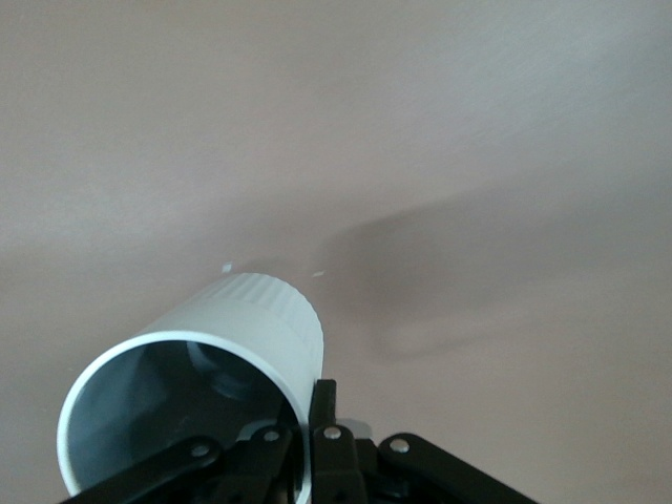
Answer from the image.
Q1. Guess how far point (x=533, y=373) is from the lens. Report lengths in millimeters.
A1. 299 mm.

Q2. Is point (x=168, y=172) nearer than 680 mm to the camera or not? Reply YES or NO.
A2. YES.

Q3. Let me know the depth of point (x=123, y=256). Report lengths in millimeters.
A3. 314 mm.

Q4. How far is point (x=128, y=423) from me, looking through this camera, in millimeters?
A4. 168 mm.

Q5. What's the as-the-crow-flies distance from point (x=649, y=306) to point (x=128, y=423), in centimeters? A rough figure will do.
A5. 32 cm.

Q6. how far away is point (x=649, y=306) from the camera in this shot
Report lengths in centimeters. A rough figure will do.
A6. 28 cm.

